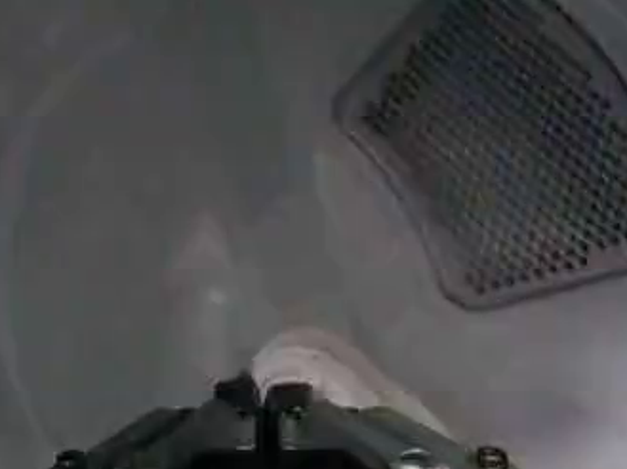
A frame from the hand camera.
the perforated vent physical width (inches)	6.6
the perforated vent depth from viewpoint (inches)	17.0
